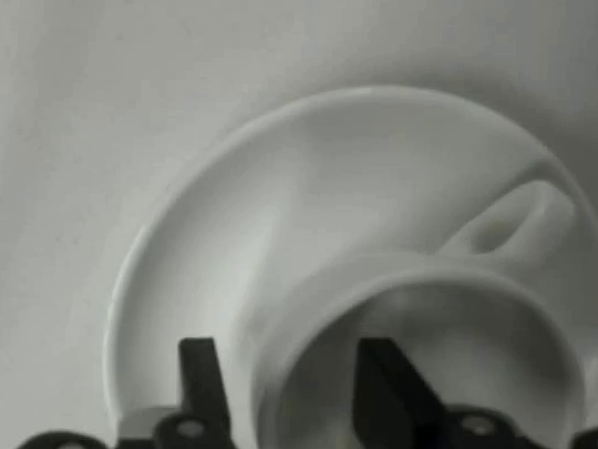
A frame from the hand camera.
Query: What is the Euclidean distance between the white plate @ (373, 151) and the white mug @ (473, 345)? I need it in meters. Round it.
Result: 0.05 meters.
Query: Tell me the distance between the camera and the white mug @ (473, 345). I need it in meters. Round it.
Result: 0.21 meters.
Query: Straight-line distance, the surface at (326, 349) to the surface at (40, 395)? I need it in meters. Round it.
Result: 0.07 meters.
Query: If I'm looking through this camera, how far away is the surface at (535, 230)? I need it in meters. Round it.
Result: 0.20 meters.
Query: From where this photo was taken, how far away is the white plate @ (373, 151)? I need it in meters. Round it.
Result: 0.19 meters.
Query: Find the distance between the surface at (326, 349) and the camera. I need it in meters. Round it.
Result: 0.20 meters.
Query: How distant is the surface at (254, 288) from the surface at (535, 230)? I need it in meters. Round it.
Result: 0.07 meters.
